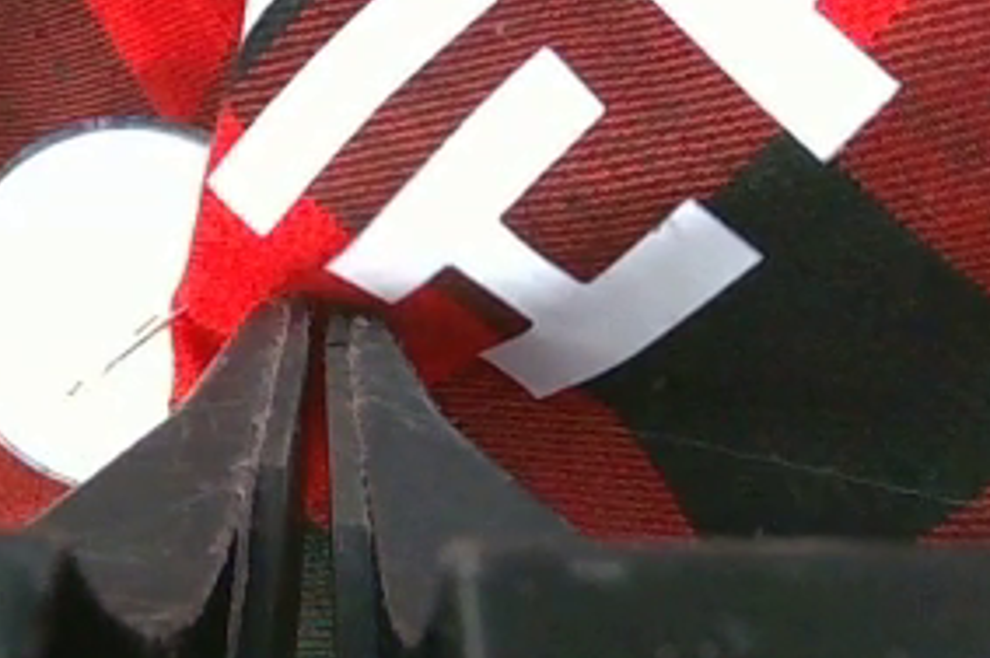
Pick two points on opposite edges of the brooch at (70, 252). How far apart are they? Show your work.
Real size ≈ 4.0 cm
Opposite edges: (39, 469), (88, 130)
Size in pixels = √((88 − 39)² + (469 − 130)²) = 343 px
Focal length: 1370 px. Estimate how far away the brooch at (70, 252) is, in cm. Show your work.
Depth = focal length × real size ÷ size in pixels = 1370 × 4.0 ÷ 343 = 16.0 cm
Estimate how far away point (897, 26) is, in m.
0.113
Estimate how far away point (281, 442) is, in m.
0.107
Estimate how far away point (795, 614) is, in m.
0.033
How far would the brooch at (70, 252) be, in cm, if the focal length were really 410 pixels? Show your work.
Depth = focal length × real size ÷ size in pixels = 410 × 4.0 ÷ 343 = 4.8 cm
